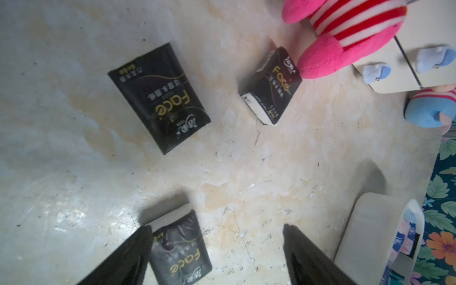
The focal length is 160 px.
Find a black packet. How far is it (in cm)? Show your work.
Location: (151, 80)
Edge pixels: (136, 113), (187, 78)
Span in the image = √((187 − 136)² + (113 − 78)²) = 62 px
Actual span ≈ 4.3 cm
Distance from the camera = focal length × actual span ÷ span in the image = 160 × 4.3 ÷ 62 = 11.1 cm
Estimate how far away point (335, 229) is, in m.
0.290
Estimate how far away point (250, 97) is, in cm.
15.6
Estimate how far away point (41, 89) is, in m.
0.103
